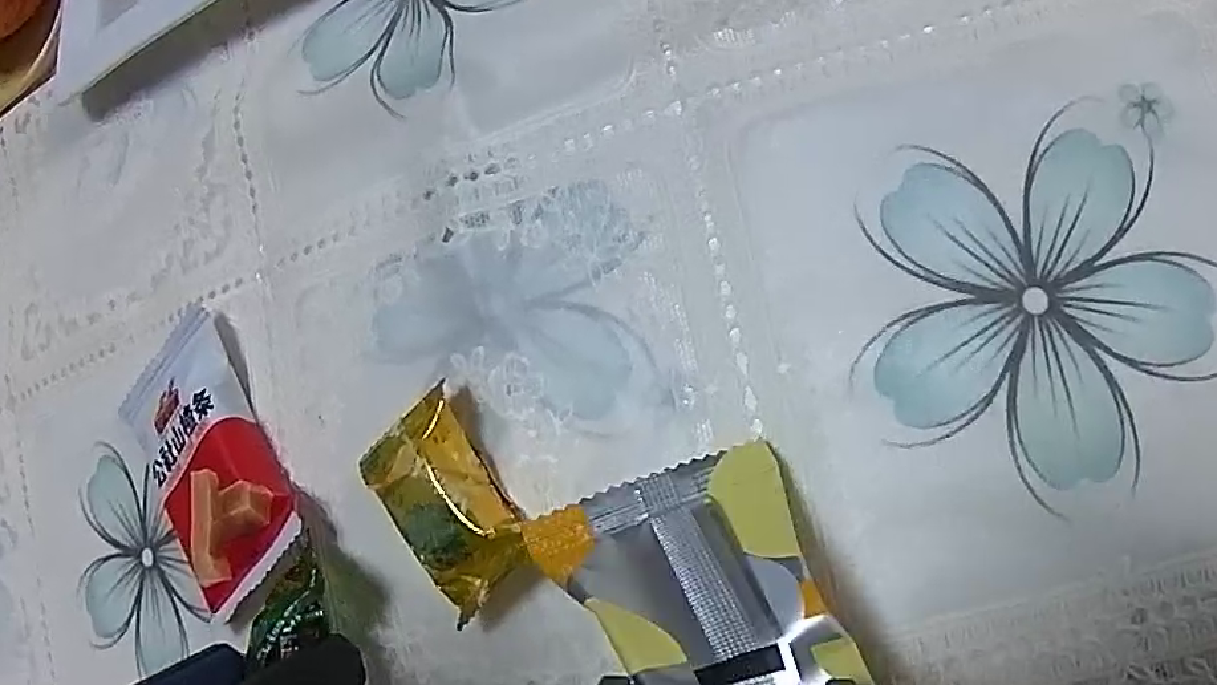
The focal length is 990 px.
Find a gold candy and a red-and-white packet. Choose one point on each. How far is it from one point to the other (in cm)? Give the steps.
Gold candy: at (442, 498), depth ≈ 20.7 cm
Red-and-white packet: at (220, 481), depth ≈ 23.3 cm
Gap in the image plane ≈ 7.0 cm
Depth gap = 23.3 - 20.7 = 2.6 cm
Straight-line distance = √(gap in the image plane² + depth gap²) = √(7.0² + 2.6²) = 7.5 cm
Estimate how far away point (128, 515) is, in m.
0.260
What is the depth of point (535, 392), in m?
0.223
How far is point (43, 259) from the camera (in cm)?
27.8
